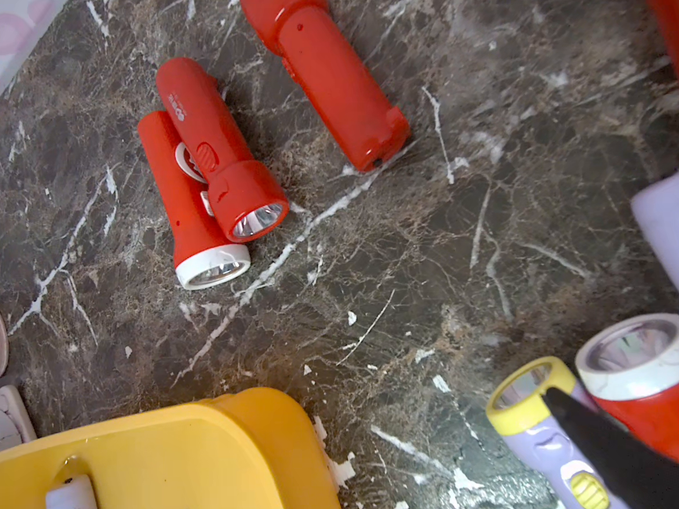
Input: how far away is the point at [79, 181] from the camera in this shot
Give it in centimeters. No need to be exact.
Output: 37 centimeters.
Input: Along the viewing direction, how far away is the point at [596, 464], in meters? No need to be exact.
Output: 0.07 meters.
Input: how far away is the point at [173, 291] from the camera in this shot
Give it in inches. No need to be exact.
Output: 13 inches.
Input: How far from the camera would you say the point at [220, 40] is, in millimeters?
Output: 290 millimeters.
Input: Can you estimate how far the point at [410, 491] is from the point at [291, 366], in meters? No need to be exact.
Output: 0.10 meters.
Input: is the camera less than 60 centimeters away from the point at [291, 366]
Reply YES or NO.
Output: YES.
